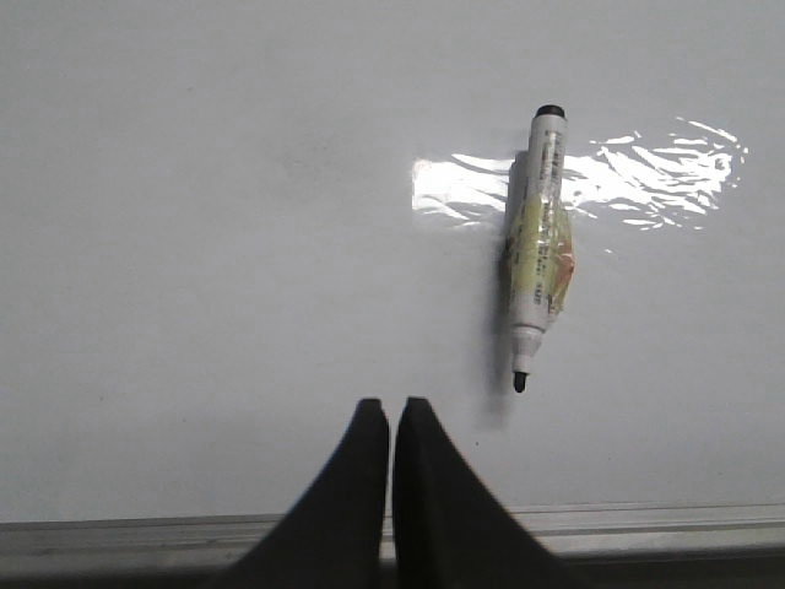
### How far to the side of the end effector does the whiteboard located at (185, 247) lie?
left: 9 cm

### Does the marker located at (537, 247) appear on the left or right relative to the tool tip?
right

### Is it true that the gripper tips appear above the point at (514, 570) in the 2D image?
yes

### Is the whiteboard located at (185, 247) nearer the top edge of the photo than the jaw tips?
yes

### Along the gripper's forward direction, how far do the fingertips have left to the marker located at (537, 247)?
14 cm

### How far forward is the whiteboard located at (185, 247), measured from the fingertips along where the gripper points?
16 cm

